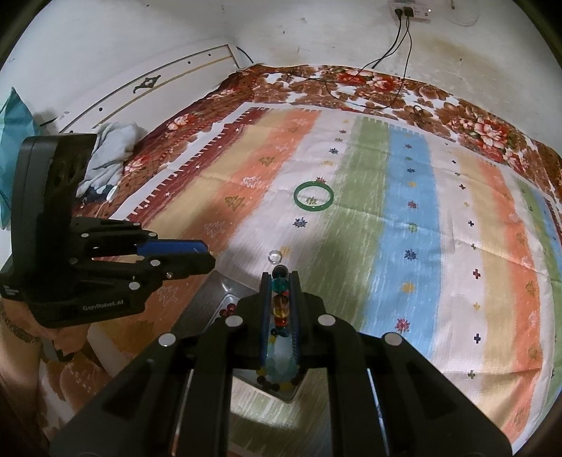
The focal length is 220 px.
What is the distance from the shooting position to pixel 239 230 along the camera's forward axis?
35.5 centimetres

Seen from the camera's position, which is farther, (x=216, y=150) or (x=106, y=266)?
(x=216, y=150)

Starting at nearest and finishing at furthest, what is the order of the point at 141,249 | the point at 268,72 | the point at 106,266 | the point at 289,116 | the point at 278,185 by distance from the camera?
the point at 106,266
the point at 141,249
the point at 278,185
the point at 289,116
the point at 268,72

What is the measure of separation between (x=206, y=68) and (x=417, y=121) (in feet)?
3.312

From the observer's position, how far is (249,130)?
1.918 ft

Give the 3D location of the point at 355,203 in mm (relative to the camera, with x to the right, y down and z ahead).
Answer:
(137, -45, 376)

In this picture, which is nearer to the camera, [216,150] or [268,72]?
[216,150]

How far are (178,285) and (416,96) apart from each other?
103.1 centimetres

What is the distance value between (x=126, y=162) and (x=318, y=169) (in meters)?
0.599

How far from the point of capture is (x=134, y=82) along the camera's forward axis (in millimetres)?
586

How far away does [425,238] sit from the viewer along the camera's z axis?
0.311m

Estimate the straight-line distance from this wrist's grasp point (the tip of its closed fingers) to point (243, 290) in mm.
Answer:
120

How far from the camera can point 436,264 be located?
27.8cm

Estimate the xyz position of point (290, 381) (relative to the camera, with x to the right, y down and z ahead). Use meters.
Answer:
(0.011, 0.179, 0.204)

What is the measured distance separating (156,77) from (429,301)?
115.6 centimetres

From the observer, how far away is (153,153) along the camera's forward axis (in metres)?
0.562

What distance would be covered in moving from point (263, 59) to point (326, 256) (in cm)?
120.9

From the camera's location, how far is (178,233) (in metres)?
0.360

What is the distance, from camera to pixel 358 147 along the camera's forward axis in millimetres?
487

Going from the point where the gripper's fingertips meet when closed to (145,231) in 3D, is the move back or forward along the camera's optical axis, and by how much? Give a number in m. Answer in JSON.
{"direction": "forward", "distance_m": 0.028}

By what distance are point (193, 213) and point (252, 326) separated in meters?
0.356

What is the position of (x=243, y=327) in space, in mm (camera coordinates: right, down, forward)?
(-15, 38, 76)

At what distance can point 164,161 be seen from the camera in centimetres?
52.8

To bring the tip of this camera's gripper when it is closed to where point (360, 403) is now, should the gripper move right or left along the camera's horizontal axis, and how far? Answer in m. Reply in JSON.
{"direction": "right", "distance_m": 0.020}

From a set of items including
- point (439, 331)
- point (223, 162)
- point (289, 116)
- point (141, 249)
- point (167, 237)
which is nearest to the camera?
point (141, 249)

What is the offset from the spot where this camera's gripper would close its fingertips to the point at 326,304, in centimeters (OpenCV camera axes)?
(5.9, 6.5, 14.0)
